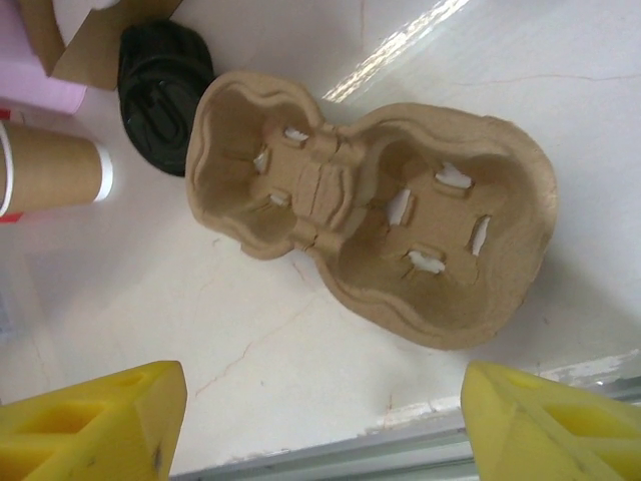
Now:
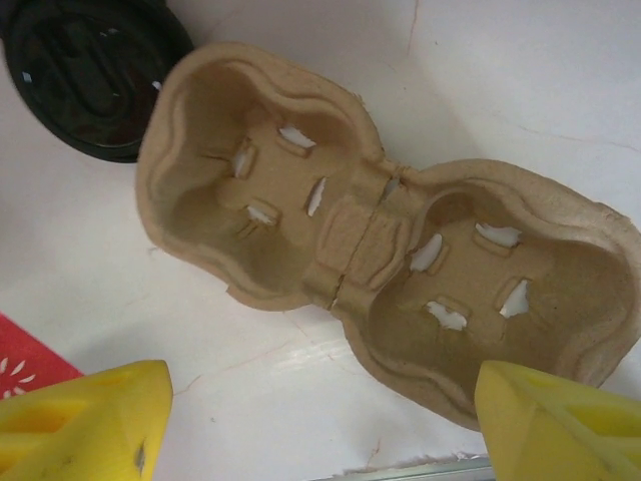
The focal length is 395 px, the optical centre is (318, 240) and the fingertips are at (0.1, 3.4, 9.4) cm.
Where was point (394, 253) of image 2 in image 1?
[343, 195]
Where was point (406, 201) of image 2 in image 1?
[350, 155]
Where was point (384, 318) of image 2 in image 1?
[360, 262]
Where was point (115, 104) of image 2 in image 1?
[177, 134]
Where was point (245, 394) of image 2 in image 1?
[284, 356]
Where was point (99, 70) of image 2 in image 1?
[166, 113]
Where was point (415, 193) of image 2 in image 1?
[357, 147]
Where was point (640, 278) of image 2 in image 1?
[531, 172]
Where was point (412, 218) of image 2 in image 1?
[355, 167]
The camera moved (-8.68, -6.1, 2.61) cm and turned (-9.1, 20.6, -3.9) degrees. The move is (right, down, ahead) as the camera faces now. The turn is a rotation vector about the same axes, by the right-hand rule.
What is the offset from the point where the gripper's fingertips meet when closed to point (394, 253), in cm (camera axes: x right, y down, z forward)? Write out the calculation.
In image 1: (343, 195)
Lens distortion: small
Without the rotation = (343, 195) rotated by (9.1, -20.6, 3.9) degrees = (201, 123)
Shift in x = 201 - 394 = -193 px
Pixels from centre = 201 - 318 = -117 px
Depth = (focal length × move right - pixels from centre × move ahead) / shift = (395 × (-8.68) - (-117) × 2.61) / (-193) = (-3428.6 - (-305.37)) / (-193) = -3123.23 / (-193) = 16.2 cm
Right of the camera = (x - centre x) × depth / focal length = (394 - 318) × 16.2 / 395 = 3.1 cm
Down from the camera = (y - centre y) × depth / focal length = (253 - 240) × 16.2 / 395 = 0.5 cm
From the fingertips = (right, down, depth) - fingertips = (3.1, 0.5, 16.2) - (0.1, 3.4, 9.4) = (3.0, -2.9, 6.8) cm
Between the fingers? no
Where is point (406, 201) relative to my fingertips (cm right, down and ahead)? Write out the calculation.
In image 1: (350, 155)
Lens distortion: small
Without the rotation = (350, 155) rotated by (9.1, -20.6, 3.9) degrees = (211, 79)
Shift in x = 211 - 406 = -195 px
Pixels from centre = 211 - 318 = -107 px
Depth = (focal length × move right - pixels from centre × move ahead) / shift = (395 × (-8.68) - (-107) × 2.61) / (-195) = (-3428.6 - (-279.27)) / (-195) = -3149.33 / (-195) = 16.2 cm
Right of the camera = (x - centre x) × depth / focal length = (406 - 318) × 16.2 / 395 = 3.6 cm
Down from the camera = (y - centre y) × depth / focal length = (201 - 240) × 16.2 / 395 = -1.6 cm
From the fingertips = (right, down, depth) - fingertips = (3.6, -1.6, 16.2) - (0.1, 3.4, 9.4) = (3.5, -5.0, 6.8) cm
Between the fingers? no
